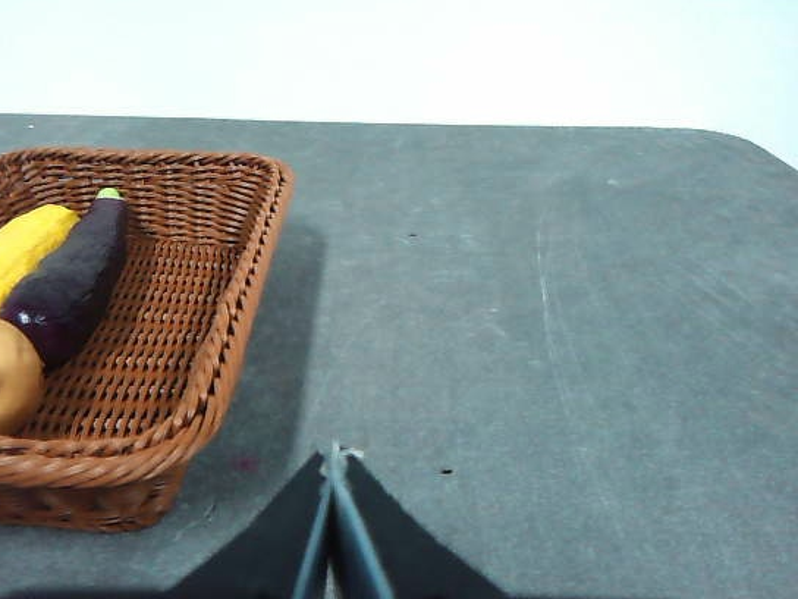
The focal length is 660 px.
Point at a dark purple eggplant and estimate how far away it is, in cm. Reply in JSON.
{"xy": [59, 303], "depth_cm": 30.9}
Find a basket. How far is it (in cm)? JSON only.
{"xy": [99, 461], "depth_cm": 20.8}
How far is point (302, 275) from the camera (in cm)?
44.3
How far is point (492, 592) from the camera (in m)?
0.079
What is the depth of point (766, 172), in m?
0.617
